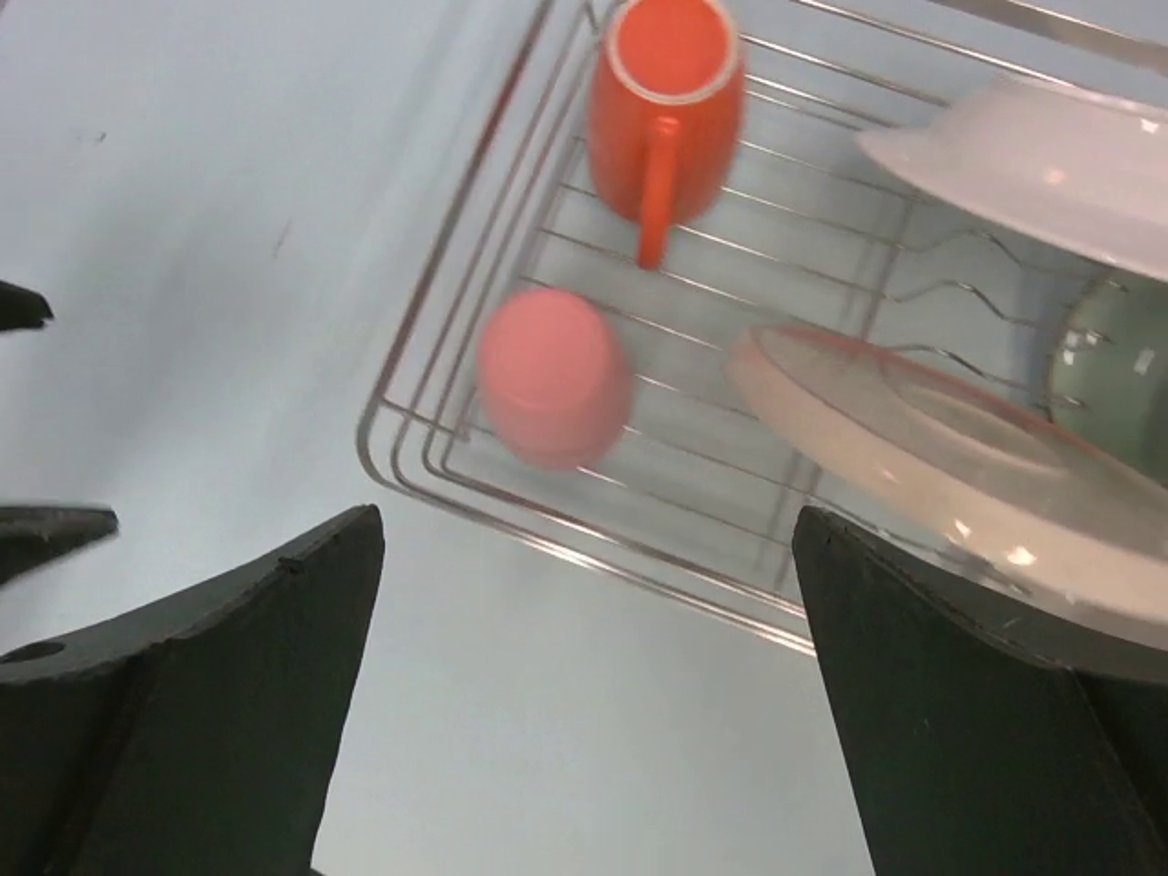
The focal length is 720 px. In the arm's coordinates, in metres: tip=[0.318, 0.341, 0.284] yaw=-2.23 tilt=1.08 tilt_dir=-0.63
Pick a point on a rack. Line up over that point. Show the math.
Rack: at (816, 238)
Spot straight below the gripper: (617, 558)
Error right in the picture ≈ 0.120 m
Error up in the picture ≈ 0.186 m
Picture right, in the arm's axes = (cos(yaw), sin(yaw)) = (cos(-2.23), sin(-2.23)) = (-0.612, -0.790)
Picture up, in the arm's axes = (-sin(yaw), cos(yaw)) = (0.790, -0.612)
Move = error right * picture right + error up * picture up = 0.120 * (-0.612, -0.790) + 0.186 * (0.790, -0.612) = (0.074, -0.209) m
New position = tip + move = (0.318, 0.341) + (0.074, -0.209) = (0.392, 0.132) m
Length of the move = sqrt(0.074^2 + (-0.209)^2) = 0.222 m
Already lined up (within 0.02 m)? 0.222 >= 0.02, so no
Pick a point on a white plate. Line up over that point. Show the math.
White plate: at (1044, 524)
Spot straight below the gripper: (617, 558)
Error right in the picture ≈ 0.126 m
Error up in the picture ≈ 0.003 m
Picture right, in the arm's axes = (cos(yaw), sin(yaw)) = (cos(-2.23), sin(-2.23)) = (-0.612, -0.790)
Picture up, in the arm's axes = (-sin(yaw), cos(yaw)) = (0.790, -0.612)
Move = error right * picture right + error up * picture up = 0.126 * (-0.612, -0.790) + 0.003 * (0.790, -0.612) = (-0.075, -0.101) m
New position = tip + move = (0.318, 0.341) + (-0.075, -0.101) = (0.243, 0.240) m
Length of the move = sqrt((-0.075)^2 + (-0.101)^2) = 0.126 m
Already lined up (within 0.02 m)? 0.126 >= 0.02, so no
